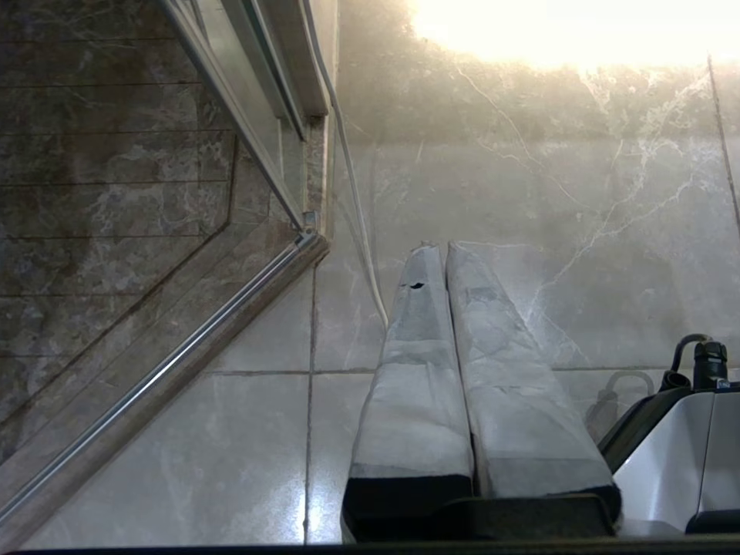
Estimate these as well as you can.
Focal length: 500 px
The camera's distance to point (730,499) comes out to 35 centimeters.
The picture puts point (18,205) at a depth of 69 centimeters.
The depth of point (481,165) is 70 centimeters.
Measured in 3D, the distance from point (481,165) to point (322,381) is 37 centimeters.
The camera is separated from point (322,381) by 62 centimeters.
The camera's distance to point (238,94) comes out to 41 centimeters.
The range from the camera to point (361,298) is 65 centimeters.
